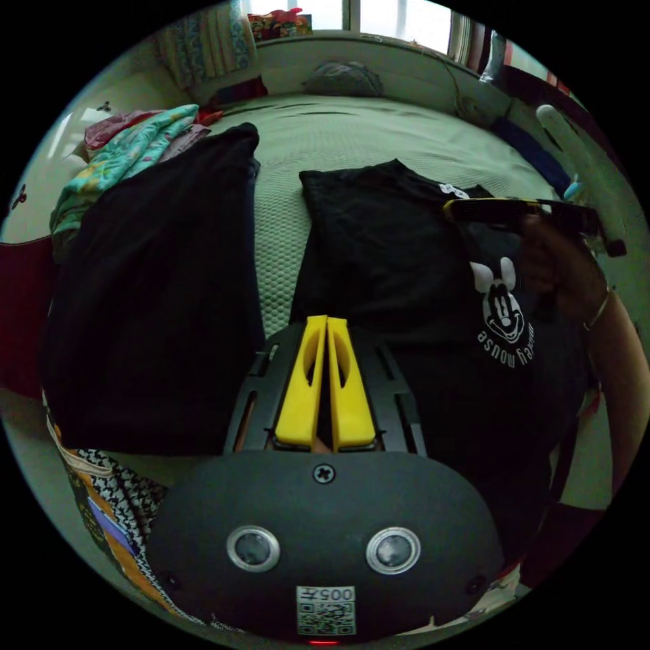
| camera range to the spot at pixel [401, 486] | 4.2 cm |
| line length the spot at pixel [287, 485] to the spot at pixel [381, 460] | 2.9 cm |
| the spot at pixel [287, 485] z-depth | 4.3 cm |
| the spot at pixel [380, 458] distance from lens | 5.0 cm |
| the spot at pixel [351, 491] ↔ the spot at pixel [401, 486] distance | 1.5 cm |
